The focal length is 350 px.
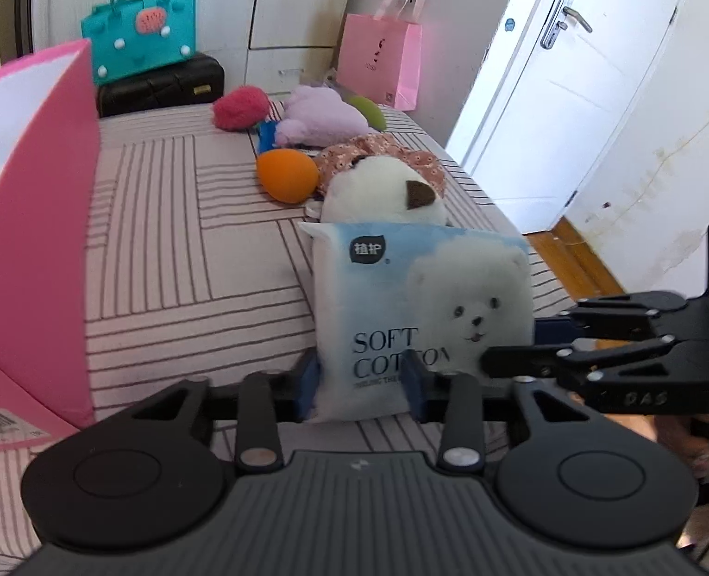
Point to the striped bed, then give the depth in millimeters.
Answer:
(180, 251), 204 millimeters

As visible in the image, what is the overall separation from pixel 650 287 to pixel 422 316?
5.380 feet

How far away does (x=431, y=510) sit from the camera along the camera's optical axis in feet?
0.151

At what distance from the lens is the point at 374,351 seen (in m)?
0.156

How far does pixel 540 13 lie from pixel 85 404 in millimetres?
1005

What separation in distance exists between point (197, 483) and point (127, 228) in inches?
8.50

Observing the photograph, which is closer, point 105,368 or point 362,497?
point 362,497

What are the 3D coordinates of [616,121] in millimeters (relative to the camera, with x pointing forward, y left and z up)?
(1015, -1104, 694)

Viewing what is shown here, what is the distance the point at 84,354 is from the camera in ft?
0.468

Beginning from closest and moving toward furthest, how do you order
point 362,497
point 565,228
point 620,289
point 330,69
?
point 362,497
point 330,69
point 620,289
point 565,228

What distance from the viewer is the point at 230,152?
0.280 meters

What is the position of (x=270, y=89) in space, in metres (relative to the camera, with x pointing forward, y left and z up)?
(1.074, 0.306, 0.714)

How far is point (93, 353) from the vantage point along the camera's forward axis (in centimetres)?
14.7

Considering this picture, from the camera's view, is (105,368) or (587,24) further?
(587,24)

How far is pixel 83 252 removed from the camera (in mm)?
173

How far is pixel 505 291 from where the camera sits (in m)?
0.183

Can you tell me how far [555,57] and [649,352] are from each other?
947mm

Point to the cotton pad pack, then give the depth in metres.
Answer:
[416,311], 0.164 metres

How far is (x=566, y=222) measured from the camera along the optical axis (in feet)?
4.884

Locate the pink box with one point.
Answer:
[36,232]
